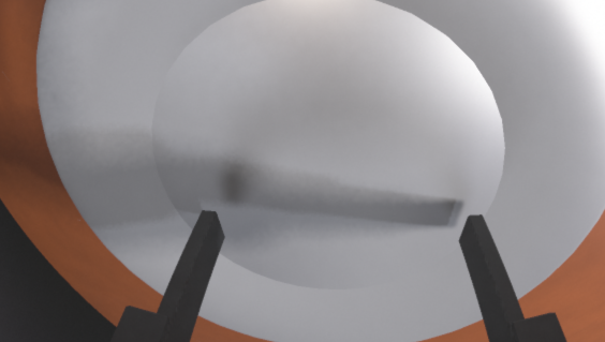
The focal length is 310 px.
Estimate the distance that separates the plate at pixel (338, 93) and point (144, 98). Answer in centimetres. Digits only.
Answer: 7.6
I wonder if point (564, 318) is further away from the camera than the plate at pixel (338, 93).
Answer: Yes
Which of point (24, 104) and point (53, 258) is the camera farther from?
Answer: point (53, 258)
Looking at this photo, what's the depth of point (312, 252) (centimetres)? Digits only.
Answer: 15.3
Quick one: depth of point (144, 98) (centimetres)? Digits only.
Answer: 11.1
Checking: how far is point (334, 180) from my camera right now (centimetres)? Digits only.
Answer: 12.3
